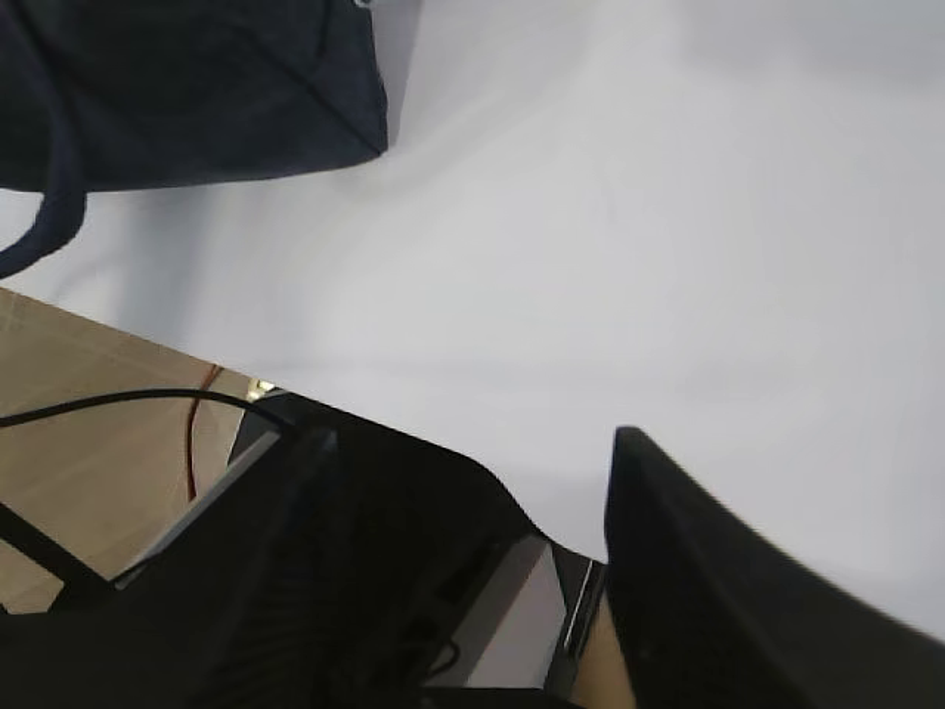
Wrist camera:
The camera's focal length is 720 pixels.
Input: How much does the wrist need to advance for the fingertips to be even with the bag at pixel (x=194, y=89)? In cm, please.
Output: Still 19 cm.
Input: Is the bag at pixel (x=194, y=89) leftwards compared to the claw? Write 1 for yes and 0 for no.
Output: 1
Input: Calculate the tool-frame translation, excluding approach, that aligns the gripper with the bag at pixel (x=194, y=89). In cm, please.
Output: The gripper should go 10 cm to the left and 4 cm up.
